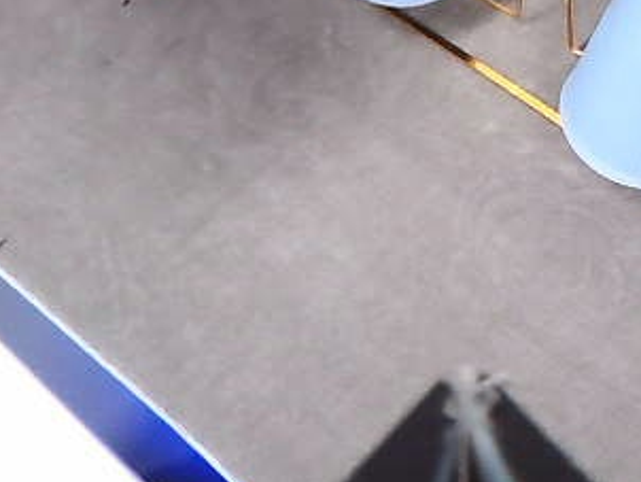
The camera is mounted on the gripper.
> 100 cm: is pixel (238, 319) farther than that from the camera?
No.
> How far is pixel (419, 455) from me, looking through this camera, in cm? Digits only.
10.4
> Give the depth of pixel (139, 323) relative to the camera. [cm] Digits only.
49.0
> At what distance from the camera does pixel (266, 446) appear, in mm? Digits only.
456
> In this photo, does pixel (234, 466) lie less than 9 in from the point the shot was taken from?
No.
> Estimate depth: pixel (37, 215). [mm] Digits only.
522
